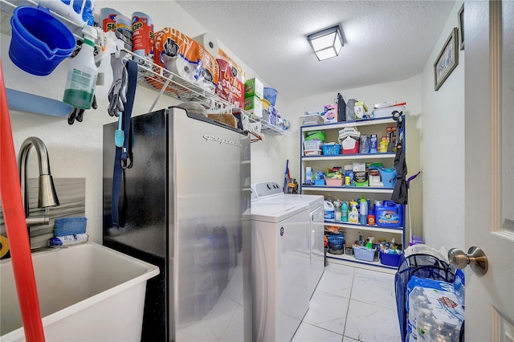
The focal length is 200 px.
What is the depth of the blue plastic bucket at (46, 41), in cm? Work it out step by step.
Endpoints: (41, 7), (41, 76)
Physical size ≈ 23.6 cm
Size in pixels = 76 - 7 = 69 px
Depth = focal length · physical size / size in pixels = 200 · 23.6 / 69 = 68.4 cm
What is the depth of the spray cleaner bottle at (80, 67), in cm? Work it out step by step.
Endpoints: (89, 25), (76, 108)
Physical size ≈ 31.5 cm
Size in pixels = √((89 - 76)² + (108 - 25)²) = 84 px
Depth = focal length · physical size / size in pixels = 200 · 31.5 / 84 = 75.0 cm
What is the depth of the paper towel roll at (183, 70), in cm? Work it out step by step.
Endpoints: (163, 57), (199, 74)
Physical size ≈ 23.0 cm
Size in pixels = √((199 - 163)² + (74 - 57)²) = 40 px
Depth = focal length · physical size / size in pixels = 200 · 23.0 / 40 = 115.0 cm
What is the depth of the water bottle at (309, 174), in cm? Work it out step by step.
Endpoints: (309, 166), (309, 184)
Physical size ≈ 28.6 cm
Size in pixels = 184 - 166 = 18 px
Depth = focal length · physical size / size in pixels = 200 · 28.6 / 18 = 317.8 cm
